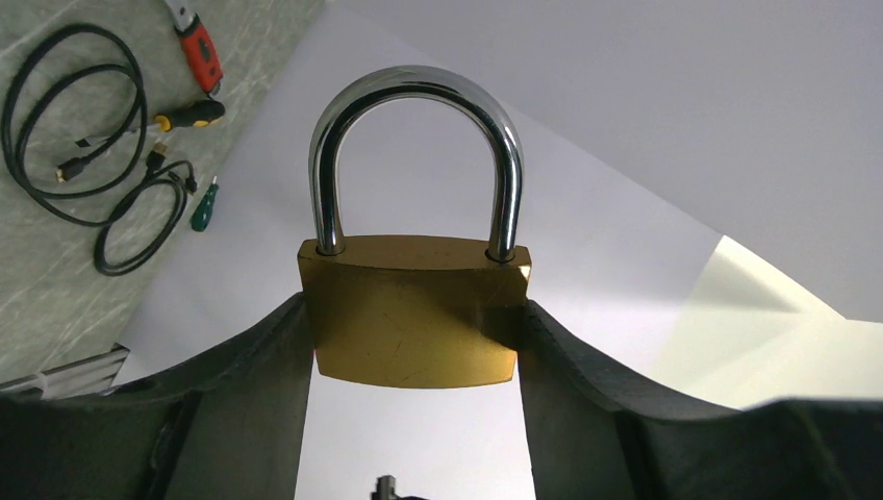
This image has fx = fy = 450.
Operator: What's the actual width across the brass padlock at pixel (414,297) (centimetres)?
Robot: 5.5 centimetres.
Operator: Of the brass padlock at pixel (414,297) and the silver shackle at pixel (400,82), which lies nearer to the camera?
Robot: The silver shackle.
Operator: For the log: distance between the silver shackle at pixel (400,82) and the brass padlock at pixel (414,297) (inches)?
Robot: 2.2 inches.
